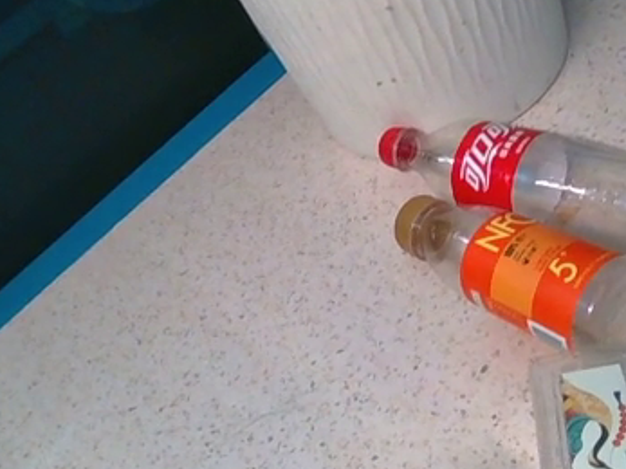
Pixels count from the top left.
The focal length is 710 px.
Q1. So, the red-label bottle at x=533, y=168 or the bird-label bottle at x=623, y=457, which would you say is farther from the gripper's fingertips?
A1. The red-label bottle.

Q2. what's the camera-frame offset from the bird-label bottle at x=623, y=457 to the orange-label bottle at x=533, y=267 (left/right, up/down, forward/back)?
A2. Left 11mm; up 61mm; forward 82mm.

